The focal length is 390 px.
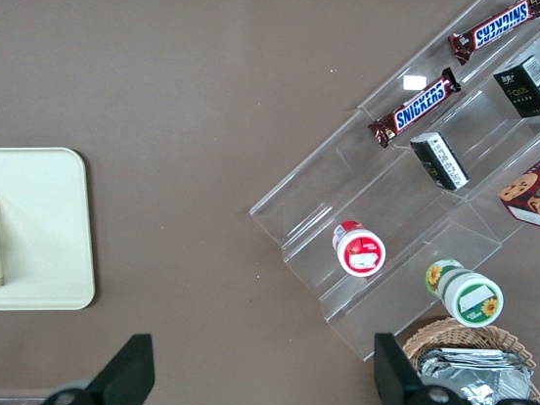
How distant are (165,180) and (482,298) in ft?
1.49

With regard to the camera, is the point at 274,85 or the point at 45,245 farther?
the point at 45,245

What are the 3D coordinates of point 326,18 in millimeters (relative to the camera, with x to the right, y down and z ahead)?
(81, -266, 559)

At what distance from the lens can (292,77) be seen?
57.3 centimetres

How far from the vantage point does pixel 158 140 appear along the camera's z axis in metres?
0.60

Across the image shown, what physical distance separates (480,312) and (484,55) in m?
0.37

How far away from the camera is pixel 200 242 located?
616mm

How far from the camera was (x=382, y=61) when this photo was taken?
56.3 centimetres

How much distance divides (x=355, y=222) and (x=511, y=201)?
0.551 ft

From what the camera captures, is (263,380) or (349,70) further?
(263,380)

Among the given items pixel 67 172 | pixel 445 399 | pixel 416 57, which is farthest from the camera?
pixel 67 172

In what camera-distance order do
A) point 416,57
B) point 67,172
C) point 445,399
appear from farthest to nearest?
1. point 67,172
2. point 416,57
3. point 445,399

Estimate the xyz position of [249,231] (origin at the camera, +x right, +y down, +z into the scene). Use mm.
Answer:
(-31, 45, 609)

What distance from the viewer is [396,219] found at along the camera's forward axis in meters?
0.59

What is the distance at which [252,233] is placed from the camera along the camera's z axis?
610mm

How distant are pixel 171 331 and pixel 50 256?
223mm

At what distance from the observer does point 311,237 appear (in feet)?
1.94

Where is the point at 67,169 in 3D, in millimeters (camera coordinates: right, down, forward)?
(-307, -50, 611)

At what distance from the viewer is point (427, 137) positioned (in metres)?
0.43

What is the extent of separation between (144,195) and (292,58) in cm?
30.6

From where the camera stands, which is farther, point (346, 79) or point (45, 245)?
point (45, 245)

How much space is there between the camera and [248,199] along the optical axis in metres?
0.60

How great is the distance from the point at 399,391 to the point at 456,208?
0.44 metres
